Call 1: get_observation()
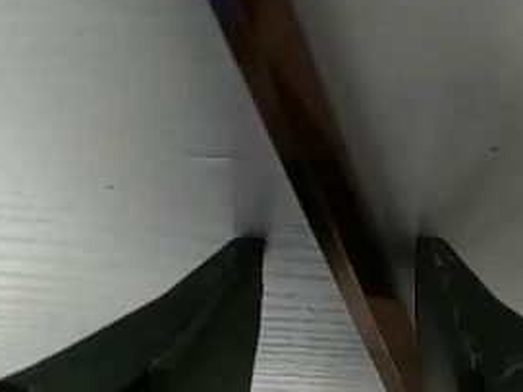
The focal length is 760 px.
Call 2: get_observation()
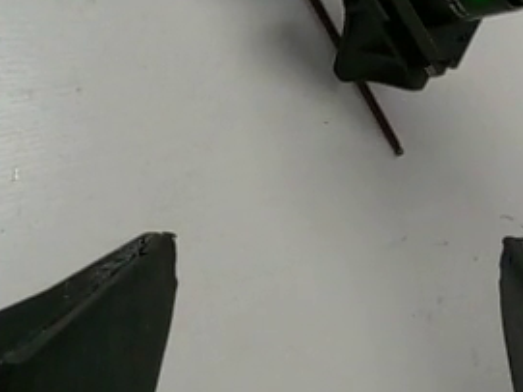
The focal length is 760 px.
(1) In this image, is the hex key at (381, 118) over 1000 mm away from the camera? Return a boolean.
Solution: false
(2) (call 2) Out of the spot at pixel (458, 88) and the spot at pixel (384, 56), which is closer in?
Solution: spot at pixel (384, 56)
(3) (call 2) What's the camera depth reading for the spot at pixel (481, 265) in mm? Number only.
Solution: 557
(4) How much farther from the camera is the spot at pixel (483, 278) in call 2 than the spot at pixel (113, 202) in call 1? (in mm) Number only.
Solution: 411
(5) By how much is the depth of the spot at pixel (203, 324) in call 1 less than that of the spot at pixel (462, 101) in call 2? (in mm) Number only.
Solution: 472
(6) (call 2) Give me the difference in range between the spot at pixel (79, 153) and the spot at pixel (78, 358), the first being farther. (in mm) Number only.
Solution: 300
